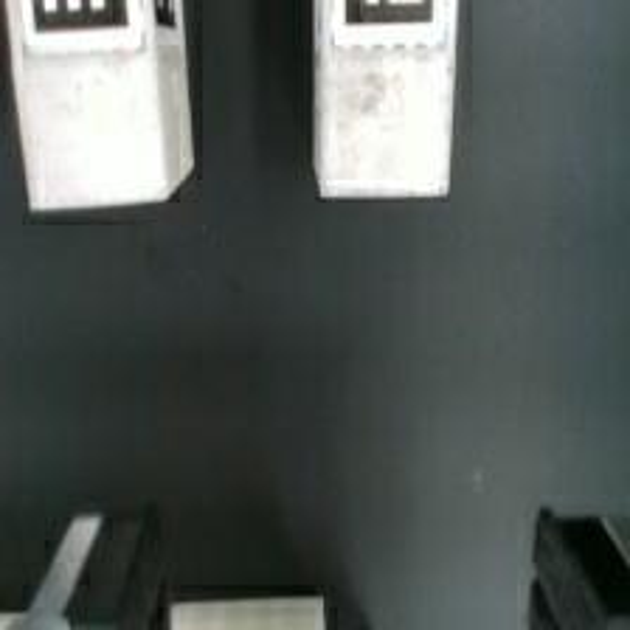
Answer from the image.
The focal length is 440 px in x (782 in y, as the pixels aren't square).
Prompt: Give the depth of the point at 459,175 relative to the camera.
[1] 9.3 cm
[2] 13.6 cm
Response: 2

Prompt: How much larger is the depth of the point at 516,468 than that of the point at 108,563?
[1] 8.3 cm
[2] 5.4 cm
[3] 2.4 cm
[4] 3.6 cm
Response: 1

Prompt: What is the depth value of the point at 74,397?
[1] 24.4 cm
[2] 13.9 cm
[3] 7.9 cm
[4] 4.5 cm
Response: 2

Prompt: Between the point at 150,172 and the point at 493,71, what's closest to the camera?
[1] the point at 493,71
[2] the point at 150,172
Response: 2

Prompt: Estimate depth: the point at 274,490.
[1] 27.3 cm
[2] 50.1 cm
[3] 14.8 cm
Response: 3

